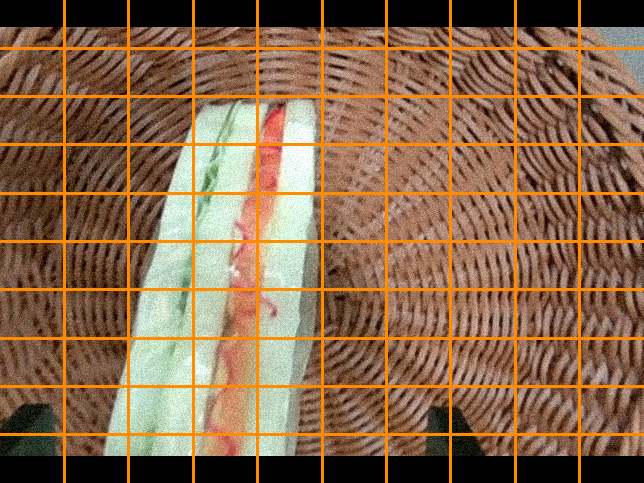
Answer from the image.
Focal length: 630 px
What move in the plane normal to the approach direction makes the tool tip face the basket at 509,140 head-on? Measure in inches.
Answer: Just 4.0 inches right and 2.6 inches up.
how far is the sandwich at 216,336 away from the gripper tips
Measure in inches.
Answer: Estimated at 1.1 inches.
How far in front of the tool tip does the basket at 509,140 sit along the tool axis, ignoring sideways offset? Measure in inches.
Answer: About 4.4 inches, forward only.
